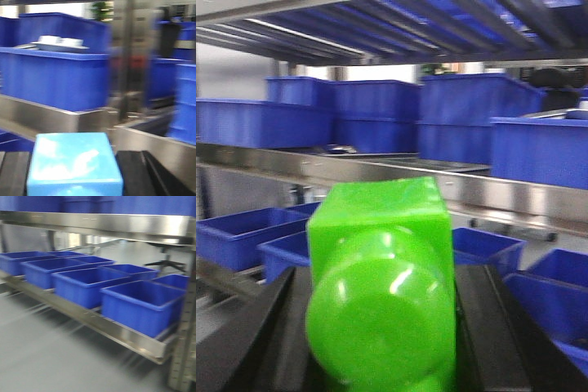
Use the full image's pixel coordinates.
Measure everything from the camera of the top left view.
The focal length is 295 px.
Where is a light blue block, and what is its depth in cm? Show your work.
Pixel: (73, 171)
Edge pixels: (26, 188), (122, 188)
Size in the image = 122 - 26 = 96 px
Physical size ≈ 3.1 cm
Distance = focal length × physical size / size in the image = 295 × 3.1 / 96 = 9.5 cm
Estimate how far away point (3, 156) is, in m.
0.115
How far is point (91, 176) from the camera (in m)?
0.098
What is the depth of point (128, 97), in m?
0.758
